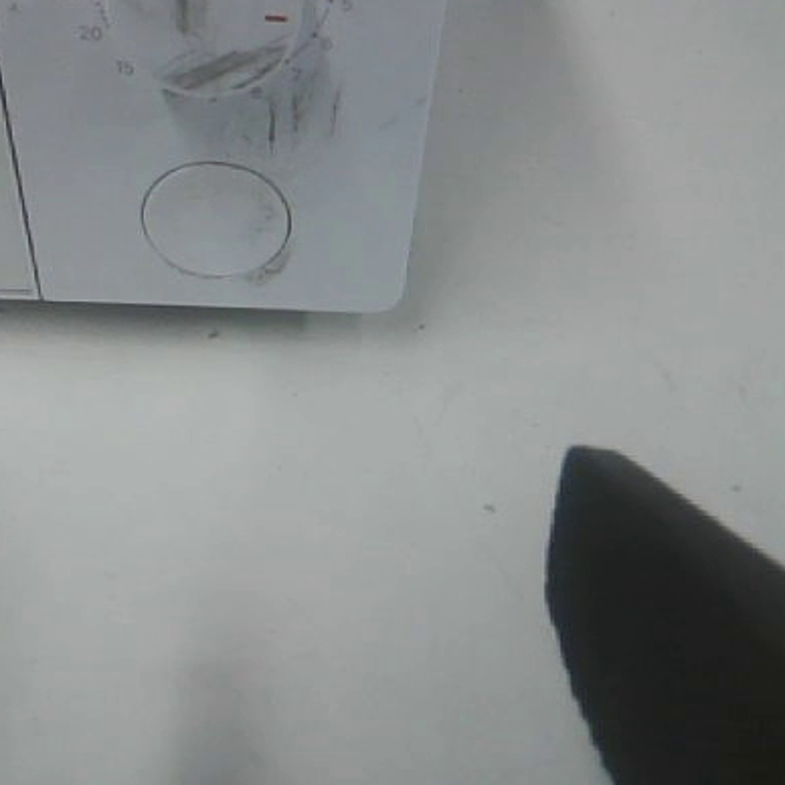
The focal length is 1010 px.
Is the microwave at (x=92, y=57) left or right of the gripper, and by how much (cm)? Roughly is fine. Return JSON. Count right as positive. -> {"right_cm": -3}
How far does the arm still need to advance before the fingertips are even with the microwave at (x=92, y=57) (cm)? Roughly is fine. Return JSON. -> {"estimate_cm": 12}
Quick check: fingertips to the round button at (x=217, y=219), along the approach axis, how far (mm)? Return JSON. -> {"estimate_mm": 128}
